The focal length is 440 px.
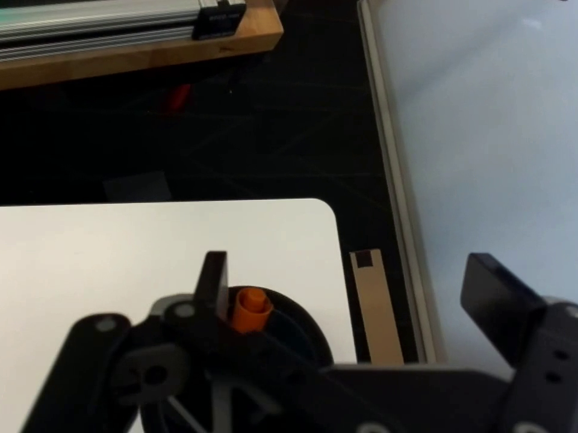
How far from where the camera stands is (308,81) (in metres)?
1.306

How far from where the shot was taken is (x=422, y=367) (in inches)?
3.91

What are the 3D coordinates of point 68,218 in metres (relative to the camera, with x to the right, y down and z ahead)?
(-0.149, 0.001, 0.289)

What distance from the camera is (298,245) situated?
349 millimetres

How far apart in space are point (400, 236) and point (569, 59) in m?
0.581

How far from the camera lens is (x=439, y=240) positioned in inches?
46.34

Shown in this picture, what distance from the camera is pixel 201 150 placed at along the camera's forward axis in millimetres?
1130

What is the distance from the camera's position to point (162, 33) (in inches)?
13.89

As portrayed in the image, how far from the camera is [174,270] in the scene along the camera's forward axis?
0.308 m

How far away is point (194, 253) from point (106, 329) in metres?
0.216

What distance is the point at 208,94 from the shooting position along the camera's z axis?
46.18 inches

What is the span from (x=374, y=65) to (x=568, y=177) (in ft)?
2.234

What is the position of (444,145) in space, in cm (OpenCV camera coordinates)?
(39.3, -18.2, 115.7)

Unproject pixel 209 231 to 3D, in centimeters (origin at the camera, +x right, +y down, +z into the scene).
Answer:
(-5.9, 1.1, 32.4)

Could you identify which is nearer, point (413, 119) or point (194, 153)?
point (194, 153)

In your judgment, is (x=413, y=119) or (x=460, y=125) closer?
(x=460, y=125)

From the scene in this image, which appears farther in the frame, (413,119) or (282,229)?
(413,119)

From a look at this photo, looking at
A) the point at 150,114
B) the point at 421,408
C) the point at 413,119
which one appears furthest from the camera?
the point at 413,119

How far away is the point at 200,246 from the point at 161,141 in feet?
2.767

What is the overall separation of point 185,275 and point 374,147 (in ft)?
3.648

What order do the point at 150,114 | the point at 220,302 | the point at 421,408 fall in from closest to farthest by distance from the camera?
the point at 421,408
the point at 220,302
the point at 150,114

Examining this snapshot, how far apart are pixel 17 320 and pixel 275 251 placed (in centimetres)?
17.9

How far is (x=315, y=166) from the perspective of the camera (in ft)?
4.100
